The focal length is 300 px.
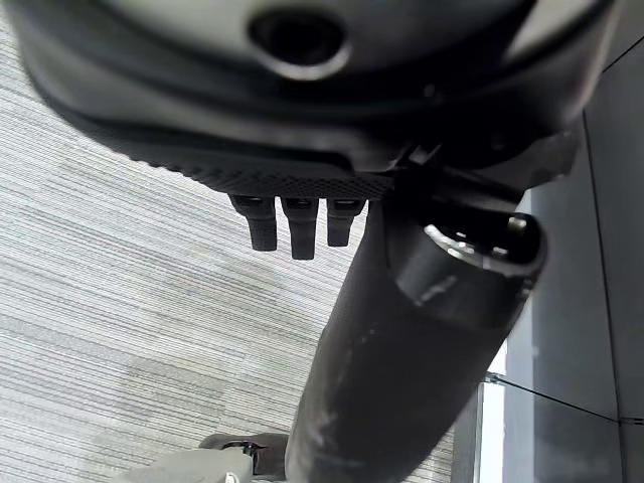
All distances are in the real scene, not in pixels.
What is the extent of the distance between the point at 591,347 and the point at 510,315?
0.797 metres

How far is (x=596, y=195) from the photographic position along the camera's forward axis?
82.8 cm

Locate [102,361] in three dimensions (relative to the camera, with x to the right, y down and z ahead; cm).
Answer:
(-38.6, 17.7, 49.8)

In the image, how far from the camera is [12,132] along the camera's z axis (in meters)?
0.555

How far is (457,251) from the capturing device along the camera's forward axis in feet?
0.179

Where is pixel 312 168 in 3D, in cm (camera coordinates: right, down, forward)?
(-0.5, -1.7, 6.1)

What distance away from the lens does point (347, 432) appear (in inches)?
3.07

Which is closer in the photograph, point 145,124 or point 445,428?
point 145,124

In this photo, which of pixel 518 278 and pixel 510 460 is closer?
pixel 518 278

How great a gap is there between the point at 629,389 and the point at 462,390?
2.779 feet

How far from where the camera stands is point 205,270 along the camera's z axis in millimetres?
596

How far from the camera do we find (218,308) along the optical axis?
1.912 feet

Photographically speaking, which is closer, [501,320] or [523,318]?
[501,320]

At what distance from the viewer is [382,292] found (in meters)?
0.061

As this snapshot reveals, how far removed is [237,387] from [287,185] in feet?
1.873

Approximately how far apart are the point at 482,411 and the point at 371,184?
2.070ft

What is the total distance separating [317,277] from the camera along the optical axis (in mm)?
670

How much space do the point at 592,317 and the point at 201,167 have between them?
86.7 cm

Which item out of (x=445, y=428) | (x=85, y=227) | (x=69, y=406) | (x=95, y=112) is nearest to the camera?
(x=95, y=112)

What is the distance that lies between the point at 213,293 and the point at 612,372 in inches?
33.09

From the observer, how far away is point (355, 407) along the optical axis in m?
0.073

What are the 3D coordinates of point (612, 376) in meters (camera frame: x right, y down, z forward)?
(0.578, 0.260, 0.640)

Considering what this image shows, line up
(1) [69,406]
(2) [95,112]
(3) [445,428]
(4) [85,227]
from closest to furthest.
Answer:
(2) [95,112], (3) [445,428], (1) [69,406], (4) [85,227]
